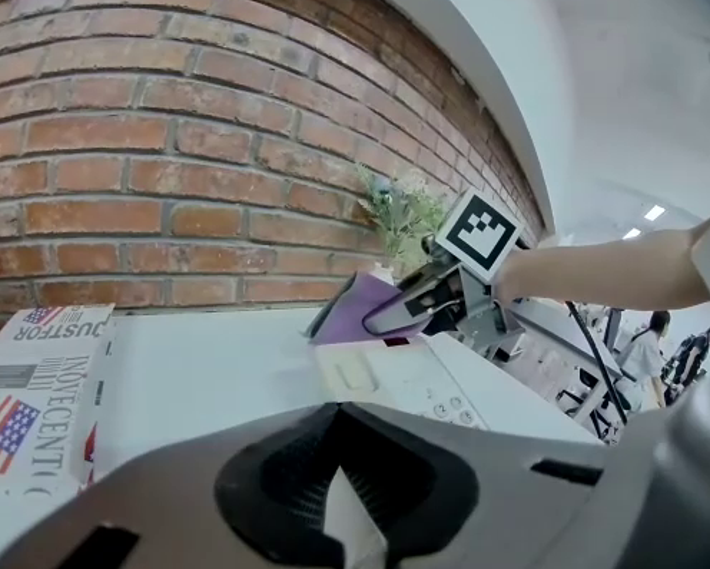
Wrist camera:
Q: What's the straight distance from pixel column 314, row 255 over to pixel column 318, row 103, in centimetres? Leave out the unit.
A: 28.0
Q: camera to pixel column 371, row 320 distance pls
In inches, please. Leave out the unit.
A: 9.9
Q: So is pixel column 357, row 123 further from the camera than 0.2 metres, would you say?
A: Yes.
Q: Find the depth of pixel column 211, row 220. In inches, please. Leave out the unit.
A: 11.2
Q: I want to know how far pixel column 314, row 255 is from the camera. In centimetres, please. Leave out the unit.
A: 42.2
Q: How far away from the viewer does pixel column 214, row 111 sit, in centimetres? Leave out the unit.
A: 22.7
